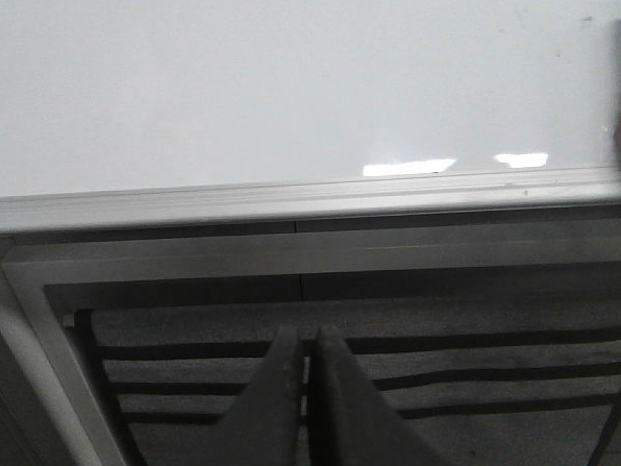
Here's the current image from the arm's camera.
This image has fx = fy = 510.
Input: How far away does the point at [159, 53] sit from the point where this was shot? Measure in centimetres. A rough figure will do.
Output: approximately 27 cm
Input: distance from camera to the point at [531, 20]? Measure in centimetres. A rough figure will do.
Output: approximately 26 cm
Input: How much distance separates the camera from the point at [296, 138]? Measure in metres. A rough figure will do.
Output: approximately 0.27 m
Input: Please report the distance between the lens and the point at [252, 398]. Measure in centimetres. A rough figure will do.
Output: approximately 8 cm
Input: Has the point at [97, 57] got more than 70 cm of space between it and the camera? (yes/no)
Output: no
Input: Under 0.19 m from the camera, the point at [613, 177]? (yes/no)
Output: no
